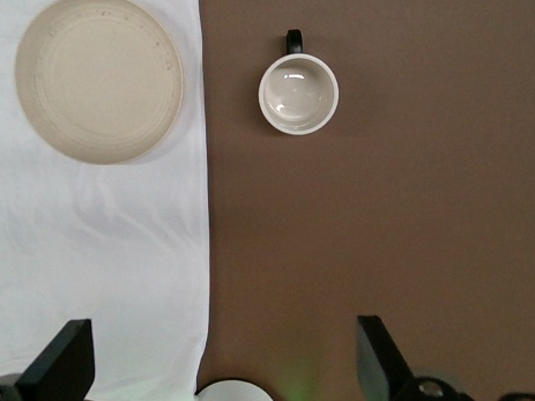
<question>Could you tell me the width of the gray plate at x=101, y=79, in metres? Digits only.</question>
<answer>0.229</answer>
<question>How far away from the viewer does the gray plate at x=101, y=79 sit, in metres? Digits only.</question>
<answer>0.611</answer>
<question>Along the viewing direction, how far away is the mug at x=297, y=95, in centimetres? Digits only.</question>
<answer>60.5</answer>
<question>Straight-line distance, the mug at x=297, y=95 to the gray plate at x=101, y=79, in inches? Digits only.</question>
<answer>10.6</answer>
